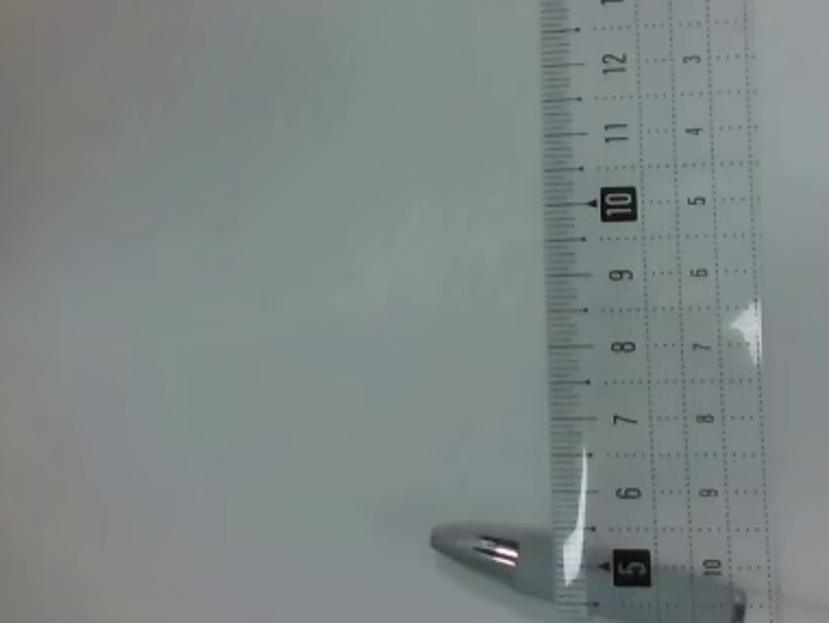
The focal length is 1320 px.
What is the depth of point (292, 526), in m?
0.253
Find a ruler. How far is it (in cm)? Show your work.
Pixel: (649, 83)
Edge pixels: (550, 305), (760, 297)
Apparent size = sqrt((760 - 550)^2 + (305 - 297)^2) = 210 px
Actual size: about 3.7 cm
Distance from the camera = focal length * actual size / apparent size = 1320 * 3.7 / 210 = 23.3 cm
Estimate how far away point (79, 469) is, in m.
0.262
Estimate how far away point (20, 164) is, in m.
0.266
